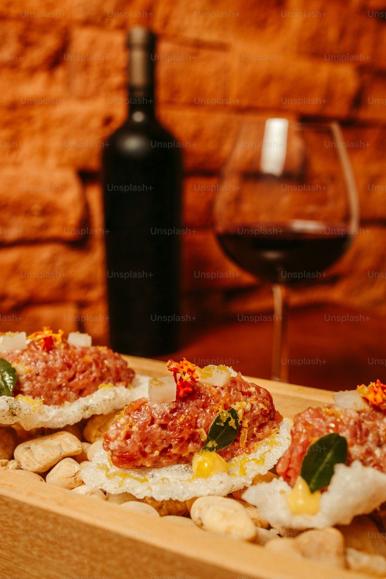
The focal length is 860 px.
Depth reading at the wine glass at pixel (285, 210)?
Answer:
~26.1 inches
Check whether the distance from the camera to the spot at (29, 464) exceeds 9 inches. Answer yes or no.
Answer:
yes
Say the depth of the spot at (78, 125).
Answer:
~28.9 inches
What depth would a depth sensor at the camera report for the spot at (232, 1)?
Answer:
~32.0 inches
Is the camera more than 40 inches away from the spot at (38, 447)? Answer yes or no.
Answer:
no
